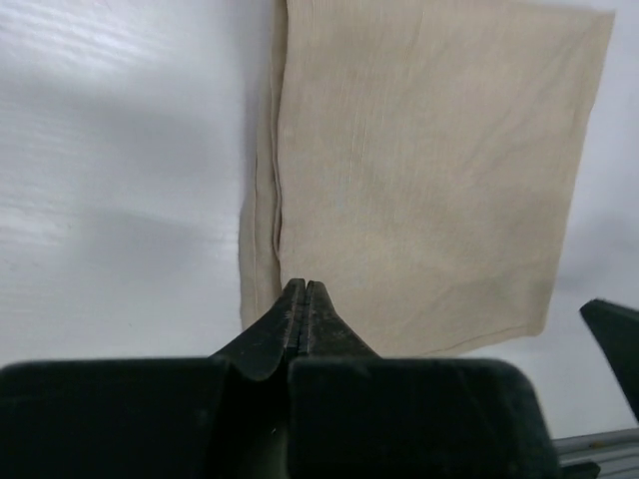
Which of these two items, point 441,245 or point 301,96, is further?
point 441,245

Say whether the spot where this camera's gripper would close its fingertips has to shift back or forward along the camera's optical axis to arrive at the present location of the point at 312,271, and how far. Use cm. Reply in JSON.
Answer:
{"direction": "forward", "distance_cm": 8.9}

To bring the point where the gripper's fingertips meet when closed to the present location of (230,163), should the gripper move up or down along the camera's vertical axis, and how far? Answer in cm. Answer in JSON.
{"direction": "up", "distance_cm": 5.8}

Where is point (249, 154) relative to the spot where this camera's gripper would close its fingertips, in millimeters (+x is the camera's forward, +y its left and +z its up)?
(50, 32, 63)

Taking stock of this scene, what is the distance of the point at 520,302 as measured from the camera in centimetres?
33.4

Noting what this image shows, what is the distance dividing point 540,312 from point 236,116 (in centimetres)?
31.5

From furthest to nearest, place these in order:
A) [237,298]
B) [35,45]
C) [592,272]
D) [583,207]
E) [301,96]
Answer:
[592,272] → [583,207] → [237,298] → [301,96] → [35,45]

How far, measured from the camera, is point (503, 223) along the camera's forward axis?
11.34 inches

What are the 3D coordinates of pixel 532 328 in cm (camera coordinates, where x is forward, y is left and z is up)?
(35.5, -19.3, -7.7)

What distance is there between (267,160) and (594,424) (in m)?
0.535

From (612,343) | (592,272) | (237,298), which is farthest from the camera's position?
(592,272)

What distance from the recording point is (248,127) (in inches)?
7.67

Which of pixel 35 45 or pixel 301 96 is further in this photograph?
pixel 301 96

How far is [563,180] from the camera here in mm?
303

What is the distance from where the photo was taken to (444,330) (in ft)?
0.998

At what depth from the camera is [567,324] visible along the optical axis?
378 mm

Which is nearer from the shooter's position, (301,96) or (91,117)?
(91,117)

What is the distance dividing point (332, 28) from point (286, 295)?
14.5 centimetres

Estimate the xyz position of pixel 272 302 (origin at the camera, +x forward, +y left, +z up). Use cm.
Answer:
(23.4, 3.0, -3.5)

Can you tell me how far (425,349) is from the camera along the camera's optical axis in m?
0.302

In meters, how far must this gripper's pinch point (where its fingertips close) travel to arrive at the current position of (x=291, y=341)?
0.063

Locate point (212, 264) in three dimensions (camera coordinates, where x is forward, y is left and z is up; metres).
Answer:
(0.212, 0.060, -0.011)

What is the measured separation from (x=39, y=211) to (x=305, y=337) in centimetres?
15.1

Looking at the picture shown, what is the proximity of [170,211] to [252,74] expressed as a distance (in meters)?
0.078

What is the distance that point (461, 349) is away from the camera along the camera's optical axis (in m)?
0.323

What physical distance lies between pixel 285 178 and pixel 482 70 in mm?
140

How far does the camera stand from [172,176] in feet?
0.618
